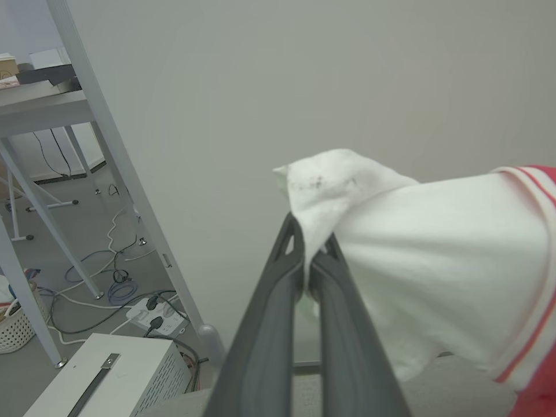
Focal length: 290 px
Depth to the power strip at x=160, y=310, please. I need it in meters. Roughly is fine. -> 1.01 meters.
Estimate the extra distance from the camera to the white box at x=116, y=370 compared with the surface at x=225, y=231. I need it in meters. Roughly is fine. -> 0.16 meters.
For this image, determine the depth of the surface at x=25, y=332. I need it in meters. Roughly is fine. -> 0.98 meters.
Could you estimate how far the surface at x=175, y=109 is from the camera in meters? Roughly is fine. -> 0.41 meters.
